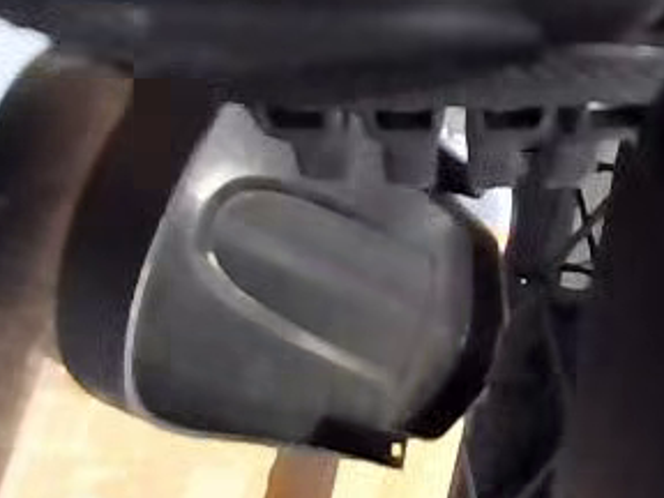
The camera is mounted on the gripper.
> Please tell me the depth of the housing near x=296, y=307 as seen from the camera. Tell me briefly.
Roughly 0.32 metres from the viewpoint.
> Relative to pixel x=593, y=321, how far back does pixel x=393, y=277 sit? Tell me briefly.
Close to 0.31 metres.
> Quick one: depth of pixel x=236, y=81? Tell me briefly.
0.08 metres.
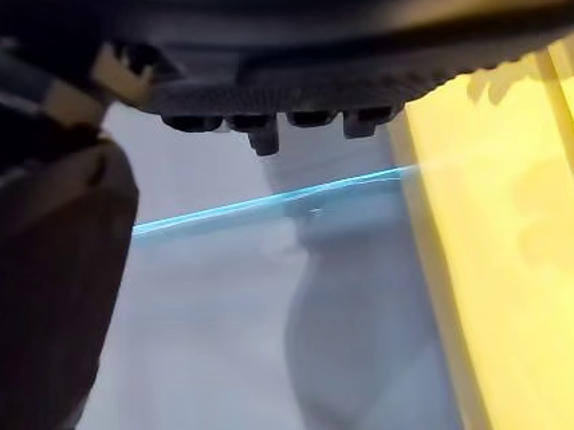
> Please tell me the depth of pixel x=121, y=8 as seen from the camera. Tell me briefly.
Roughly 0.05 metres from the viewpoint.
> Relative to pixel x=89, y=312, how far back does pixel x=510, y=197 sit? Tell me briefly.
Close to 0.12 metres.
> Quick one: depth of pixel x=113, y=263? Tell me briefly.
0.07 metres.
